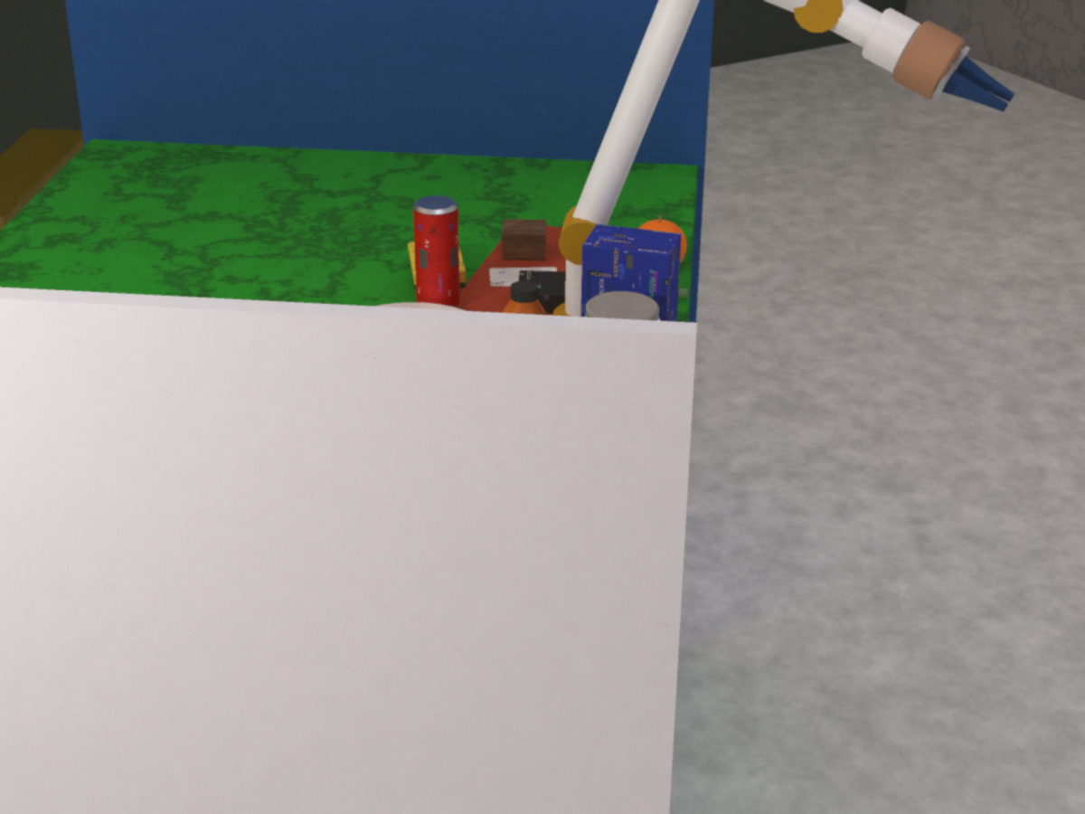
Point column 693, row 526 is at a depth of 10.8 ft.
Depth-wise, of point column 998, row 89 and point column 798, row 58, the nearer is point column 998, row 89.
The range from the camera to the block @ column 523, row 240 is 7.1 ft.
